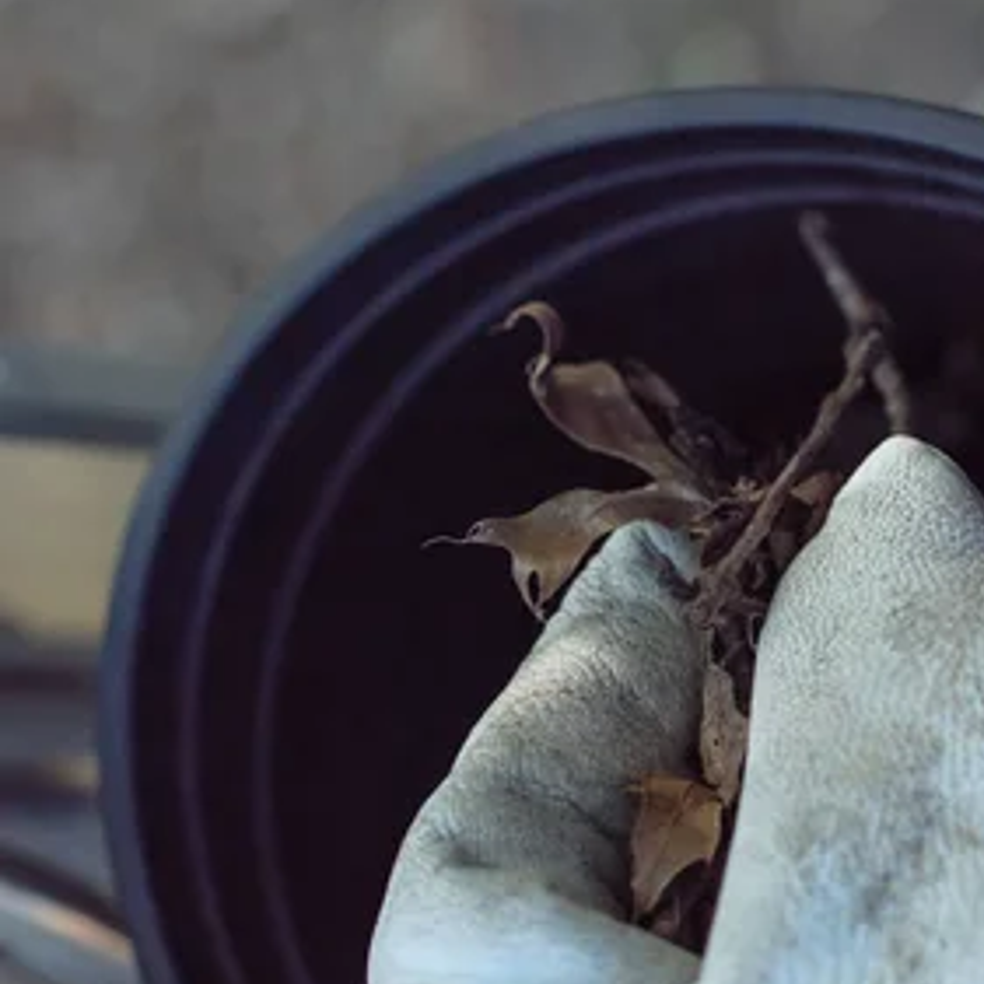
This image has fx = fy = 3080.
- What distance is the twig at (793, 474) from the camera at?
- About 46.4 centimetres.
- distance from camera to the black bucket at (439, 439)?
- About 51.0 centimetres.
